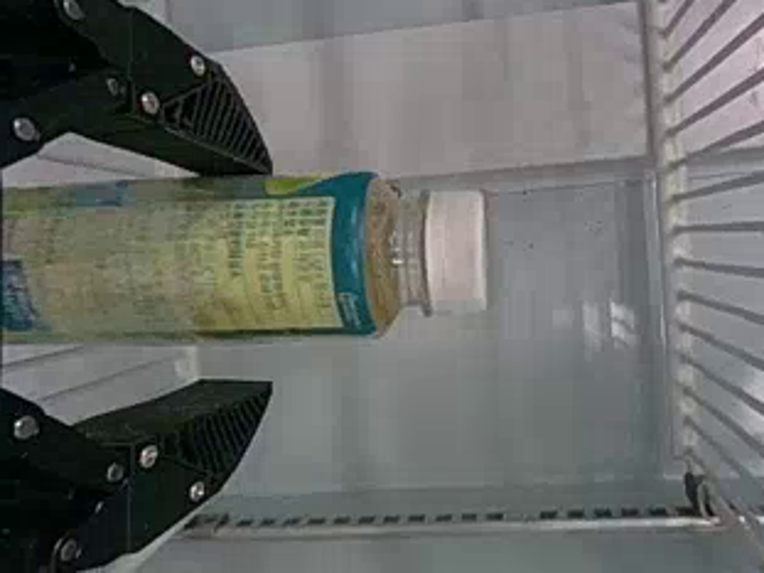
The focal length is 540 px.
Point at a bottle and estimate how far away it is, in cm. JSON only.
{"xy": [200, 259], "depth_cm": 15.7}
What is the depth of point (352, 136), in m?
0.303
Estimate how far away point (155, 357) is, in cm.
30.4
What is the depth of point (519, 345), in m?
0.310
